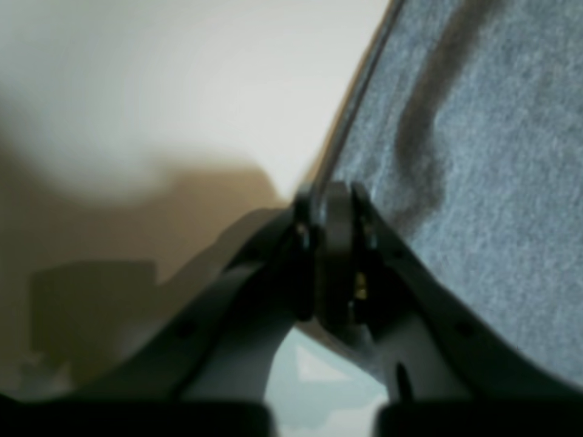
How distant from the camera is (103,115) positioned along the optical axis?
6.15 inches

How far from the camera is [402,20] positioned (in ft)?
0.48

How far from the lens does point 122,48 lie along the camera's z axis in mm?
157

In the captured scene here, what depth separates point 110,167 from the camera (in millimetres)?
155

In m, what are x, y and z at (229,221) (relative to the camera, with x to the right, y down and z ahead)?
(-0.027, 0.001, 0.152)

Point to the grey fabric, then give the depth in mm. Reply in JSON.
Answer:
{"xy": [540, 182], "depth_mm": 147}

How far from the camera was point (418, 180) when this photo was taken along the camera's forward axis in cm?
14.8

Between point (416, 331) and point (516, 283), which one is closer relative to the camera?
point (416, 331)

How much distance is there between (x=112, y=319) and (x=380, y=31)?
0.18 m

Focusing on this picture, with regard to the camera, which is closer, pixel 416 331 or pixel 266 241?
pixel 416 331

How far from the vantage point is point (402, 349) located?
74 millimetres

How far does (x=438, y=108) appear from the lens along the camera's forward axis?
0.15 metres

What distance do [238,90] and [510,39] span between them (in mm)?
131

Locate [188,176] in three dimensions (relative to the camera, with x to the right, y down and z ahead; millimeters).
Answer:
(-45, -18, 154)

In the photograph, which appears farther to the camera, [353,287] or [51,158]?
[51,158]

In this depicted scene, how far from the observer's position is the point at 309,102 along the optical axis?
153mm

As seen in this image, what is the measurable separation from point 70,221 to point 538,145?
218mm

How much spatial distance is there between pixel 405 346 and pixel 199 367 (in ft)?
0.15
